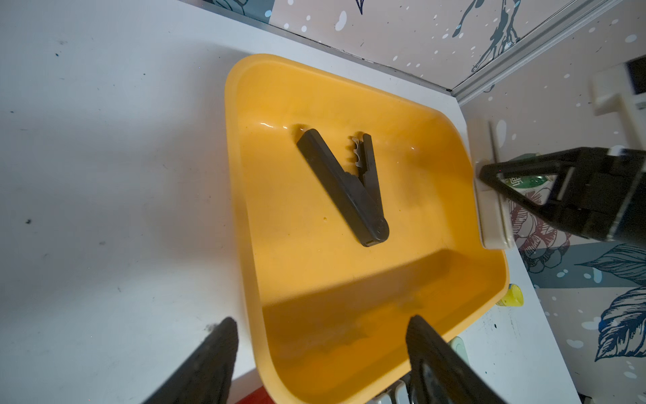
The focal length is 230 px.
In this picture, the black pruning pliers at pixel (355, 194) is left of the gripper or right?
right
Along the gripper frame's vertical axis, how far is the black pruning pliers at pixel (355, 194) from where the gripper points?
down 2.1 cm
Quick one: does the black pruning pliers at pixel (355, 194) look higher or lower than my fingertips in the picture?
higher
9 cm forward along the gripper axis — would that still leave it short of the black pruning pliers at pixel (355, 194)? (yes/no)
yes
